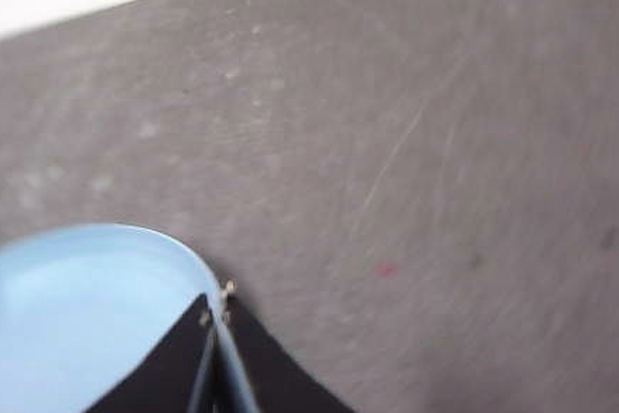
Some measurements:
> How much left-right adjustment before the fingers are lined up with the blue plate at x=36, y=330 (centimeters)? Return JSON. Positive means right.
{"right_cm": -9.3}
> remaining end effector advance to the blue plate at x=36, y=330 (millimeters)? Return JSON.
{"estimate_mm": 166}
